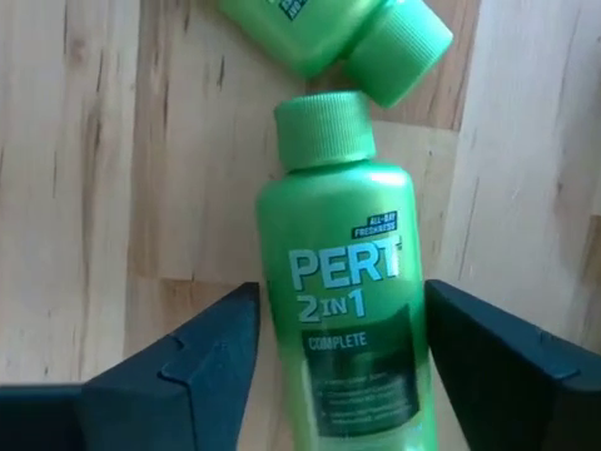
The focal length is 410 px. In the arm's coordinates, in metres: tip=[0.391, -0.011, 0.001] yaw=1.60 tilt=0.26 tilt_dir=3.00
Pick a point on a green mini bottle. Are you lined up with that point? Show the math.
Green mini bottle: pixel (338, 295)
Going straight down, the gripper lands at: (349, 293)
Error right in the picture ≈ -0.006 m
Error up in the picture ≈ 0.007 m
Picture right, in the arm's axes = (cos(yaw), sin(yaw)) = (cos(1.60), sin(1.60)) = (-0.029, 1.000)
Picture up, in the arm's axes = (-sin(yaw), cos(yaw)) = (-1.000, -0.029)
Move = error right × picture right + error up × picture up = -0.006 × (-0.029, 1.000) + 0.007 × (-1.000, -0.029) = (-0.007, -0.006) m
Goal = tip + move = (0.391, -0.011) + (-0.007, -0.006) = (0.384, -0.017) m
Distance to move = √((-0.007)² + (-0.006)²) = 0.009 m
Lined up (within 0.02 m)? 0.009 < 0.02, so yes
